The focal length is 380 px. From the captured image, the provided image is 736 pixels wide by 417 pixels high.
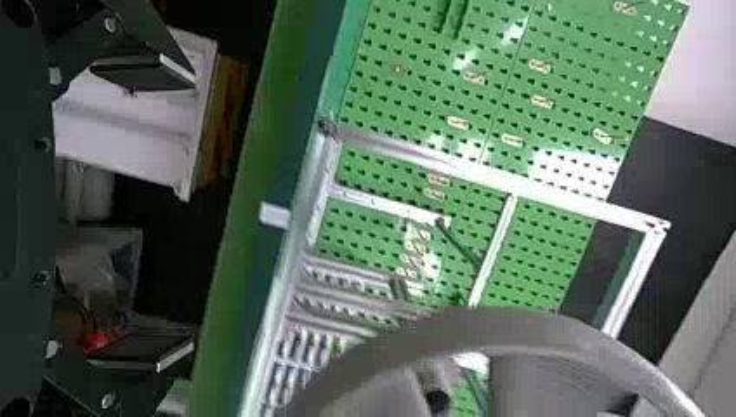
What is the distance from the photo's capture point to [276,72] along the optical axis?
47.7cm

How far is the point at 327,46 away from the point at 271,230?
191 millimetres

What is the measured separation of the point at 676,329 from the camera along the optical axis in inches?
61.98

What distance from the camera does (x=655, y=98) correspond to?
4.545ft

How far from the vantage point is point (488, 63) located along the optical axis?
1.212 meters

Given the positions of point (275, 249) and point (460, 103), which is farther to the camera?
point (460, 103)

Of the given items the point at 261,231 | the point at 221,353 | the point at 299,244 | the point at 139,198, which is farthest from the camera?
the point at 139,198

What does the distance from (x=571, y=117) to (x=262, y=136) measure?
116.0 centimetres

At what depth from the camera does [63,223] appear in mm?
1126

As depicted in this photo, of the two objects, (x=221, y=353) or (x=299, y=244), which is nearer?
(x=299, y=244)

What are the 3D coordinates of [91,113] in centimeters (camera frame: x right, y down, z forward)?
(-61.7, -21.8, 83.1)

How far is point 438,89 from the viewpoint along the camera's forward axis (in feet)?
4.001

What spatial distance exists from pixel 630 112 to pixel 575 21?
1.204ft

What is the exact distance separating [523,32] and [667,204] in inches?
35.08

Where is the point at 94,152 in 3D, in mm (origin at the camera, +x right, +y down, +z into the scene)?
(-627, -136, 854)

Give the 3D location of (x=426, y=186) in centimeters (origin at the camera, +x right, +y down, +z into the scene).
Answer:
(20.3, -8.4, 128.6)

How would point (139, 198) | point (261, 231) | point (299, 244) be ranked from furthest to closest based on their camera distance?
point (139, 198) → point (299, 244) → point (261, 231)

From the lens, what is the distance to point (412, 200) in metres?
1.293

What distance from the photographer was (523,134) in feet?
4.166

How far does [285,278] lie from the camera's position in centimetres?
42.8

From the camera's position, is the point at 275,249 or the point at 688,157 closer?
the point at 275,249

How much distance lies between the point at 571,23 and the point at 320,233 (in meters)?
1.075

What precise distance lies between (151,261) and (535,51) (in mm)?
1496
